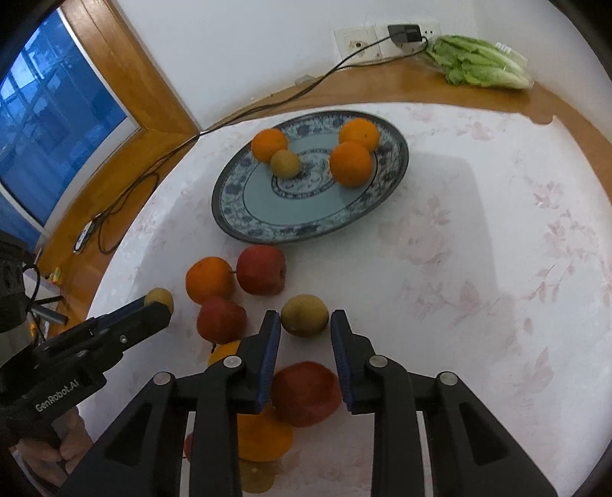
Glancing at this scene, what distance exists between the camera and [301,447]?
9.8 centimetres

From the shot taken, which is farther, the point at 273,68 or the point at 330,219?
the point at 273,68

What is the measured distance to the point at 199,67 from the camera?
11.93 inches

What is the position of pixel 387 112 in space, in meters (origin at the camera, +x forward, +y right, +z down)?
(0.229, 0.096, -0.172)

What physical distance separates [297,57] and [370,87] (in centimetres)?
17.9

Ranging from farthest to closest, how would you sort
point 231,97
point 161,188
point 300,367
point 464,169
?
1. point 231,97
2. point 161,188
3. point 464,169
4. point 300,367

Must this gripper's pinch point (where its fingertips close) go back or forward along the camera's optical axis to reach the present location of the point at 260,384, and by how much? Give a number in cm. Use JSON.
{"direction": "back", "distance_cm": 5.8}

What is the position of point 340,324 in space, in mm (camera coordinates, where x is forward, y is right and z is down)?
(105, 16, 31)

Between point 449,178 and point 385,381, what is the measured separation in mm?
160

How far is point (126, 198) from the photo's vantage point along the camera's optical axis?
15.50 inches

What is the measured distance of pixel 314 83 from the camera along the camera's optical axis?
1.089 feet

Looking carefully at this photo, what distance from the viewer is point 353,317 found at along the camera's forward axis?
129 mm

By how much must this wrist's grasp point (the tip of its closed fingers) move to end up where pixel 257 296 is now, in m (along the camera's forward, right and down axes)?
(0.024, -0.034, -0.010)

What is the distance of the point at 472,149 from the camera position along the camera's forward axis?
16.0 centimetres

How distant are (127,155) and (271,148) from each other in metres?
0.424

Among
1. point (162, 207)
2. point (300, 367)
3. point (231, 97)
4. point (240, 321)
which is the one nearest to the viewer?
point (300, 367)

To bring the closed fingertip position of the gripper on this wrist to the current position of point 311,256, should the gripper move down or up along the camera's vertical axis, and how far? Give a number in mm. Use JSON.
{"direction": "up", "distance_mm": 37}

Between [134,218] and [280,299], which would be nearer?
[280,299]

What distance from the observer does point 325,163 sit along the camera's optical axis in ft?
0.649

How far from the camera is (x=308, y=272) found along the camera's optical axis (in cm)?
15.3

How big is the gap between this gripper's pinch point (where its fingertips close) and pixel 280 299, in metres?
0.028

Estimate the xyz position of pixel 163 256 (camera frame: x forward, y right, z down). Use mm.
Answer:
(216, -150, -1)

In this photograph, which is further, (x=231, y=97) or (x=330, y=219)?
(x=231, y=97)

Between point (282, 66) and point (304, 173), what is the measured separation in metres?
0.340

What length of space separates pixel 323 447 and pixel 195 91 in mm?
542

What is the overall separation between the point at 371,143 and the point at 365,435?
0.640ft

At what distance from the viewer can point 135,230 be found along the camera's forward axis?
274mm
